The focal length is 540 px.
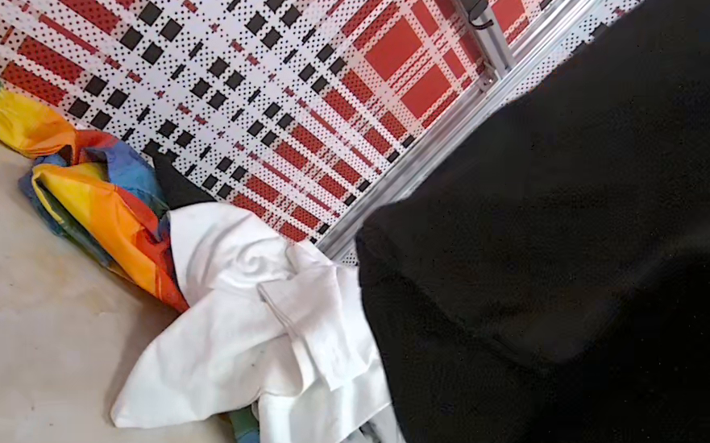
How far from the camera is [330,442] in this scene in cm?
41.1

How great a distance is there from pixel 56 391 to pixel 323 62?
54.1 cm

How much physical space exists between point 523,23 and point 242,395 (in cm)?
73.7

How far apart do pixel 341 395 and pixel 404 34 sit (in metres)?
0.533

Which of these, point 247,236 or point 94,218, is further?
point 247,236

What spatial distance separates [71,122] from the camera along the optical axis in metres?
0.622

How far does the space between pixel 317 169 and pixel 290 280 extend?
1.278ft

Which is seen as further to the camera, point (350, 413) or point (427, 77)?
point (427, 77)

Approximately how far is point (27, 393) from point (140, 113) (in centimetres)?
41.4

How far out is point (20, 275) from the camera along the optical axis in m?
0.397

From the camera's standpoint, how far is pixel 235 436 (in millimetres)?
471

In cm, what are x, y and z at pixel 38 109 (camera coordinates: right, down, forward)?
(-35.0, -11.5, 57.0)

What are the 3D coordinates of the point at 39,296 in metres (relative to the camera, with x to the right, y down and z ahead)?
(-0.250, 0.055, 0.399)

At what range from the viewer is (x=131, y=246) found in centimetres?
46.1

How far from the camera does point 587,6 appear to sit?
0.941 meters

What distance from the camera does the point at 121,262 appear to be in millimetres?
461

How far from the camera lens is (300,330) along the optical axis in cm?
45.0

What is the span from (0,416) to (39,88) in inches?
15.61

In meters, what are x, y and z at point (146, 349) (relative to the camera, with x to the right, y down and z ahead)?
(-0.175, 0.100, 0.427)

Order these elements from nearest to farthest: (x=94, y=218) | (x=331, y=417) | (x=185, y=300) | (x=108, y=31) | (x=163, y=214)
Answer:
(x=331, y=417) < (x=94, y=218) < (x=185, y=300) < (x=163, y=214) < (x=108, y=31)

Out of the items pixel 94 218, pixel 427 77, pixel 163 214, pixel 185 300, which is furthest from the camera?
pixel 427 77

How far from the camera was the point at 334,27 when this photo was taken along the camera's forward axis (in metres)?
0.734
